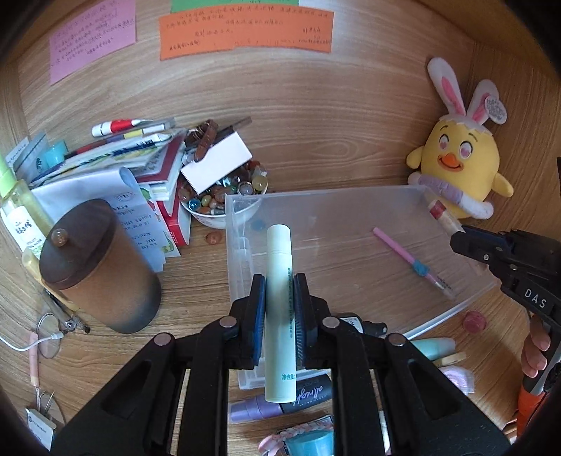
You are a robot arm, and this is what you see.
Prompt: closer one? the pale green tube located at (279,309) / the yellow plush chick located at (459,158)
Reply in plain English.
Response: Of the pale green tube located at (279,309) and the yellow plush chick located at (459,158), the shallower in depth is the pale green tube.

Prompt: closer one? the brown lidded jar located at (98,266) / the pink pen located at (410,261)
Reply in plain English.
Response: Of the brown lidded jar located at (98,266) and the pink pen located at (410,261), the shallower in depth is the brown lidded jar.

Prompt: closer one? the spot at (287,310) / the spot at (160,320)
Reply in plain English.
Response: Of the spot at (287,310) and the spot at (160,320), the shallower in depth is the spot at (287,310).

